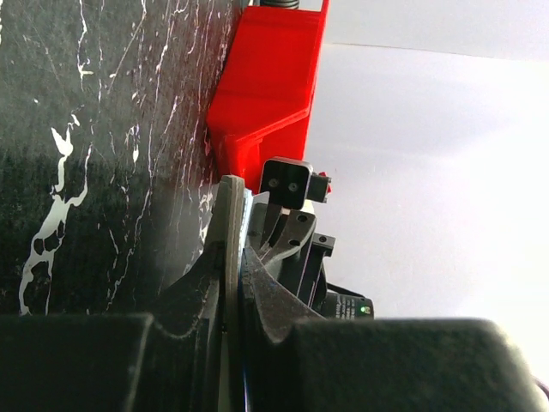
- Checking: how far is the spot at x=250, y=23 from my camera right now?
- 13.9 inches.
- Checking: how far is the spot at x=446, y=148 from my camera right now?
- 33.1 inches.
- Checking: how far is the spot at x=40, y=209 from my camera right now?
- 4.6 inches.
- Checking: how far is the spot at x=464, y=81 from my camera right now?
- 33.5 inches.
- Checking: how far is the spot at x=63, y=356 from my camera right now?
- 1.2 inches.
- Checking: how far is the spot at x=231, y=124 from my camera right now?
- 11.4 inches.
